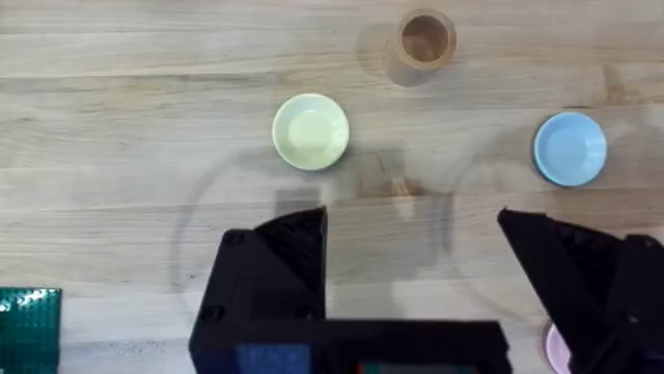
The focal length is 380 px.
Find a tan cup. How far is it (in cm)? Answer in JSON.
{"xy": [420, 47], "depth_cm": 39.5}
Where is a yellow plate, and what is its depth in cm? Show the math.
Location: (309, 125)
Endpoints: (273, 131), (349, 131)
Span in the image = 349 - 273 = 76 px
Real span ≈ 7.9 cm
Distance from the camera = focal length * real span / span in the image = 380 * 7.9 / 76 = 39.5 cm
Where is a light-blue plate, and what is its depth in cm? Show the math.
Location: (571, 139)
Endpoints: (570, 112), (570, 186)
Span in the image = 186 - 112 = 74 px
Real span ≈ 7.9 cm
Distance from the camera = focal length * real span / span in the image = 380 * 7.9 / 74 = 40.6 cm
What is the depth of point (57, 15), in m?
0.390
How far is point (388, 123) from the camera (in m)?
0.406
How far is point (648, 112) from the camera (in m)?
0.419
